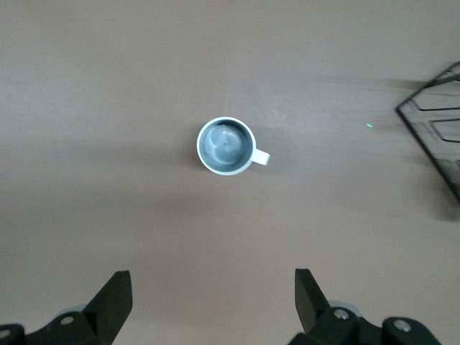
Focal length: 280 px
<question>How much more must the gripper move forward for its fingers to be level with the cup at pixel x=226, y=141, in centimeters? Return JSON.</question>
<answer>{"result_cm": 31.8}</answer>
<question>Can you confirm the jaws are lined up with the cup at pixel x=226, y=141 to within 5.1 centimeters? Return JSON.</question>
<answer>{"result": false}</answer>
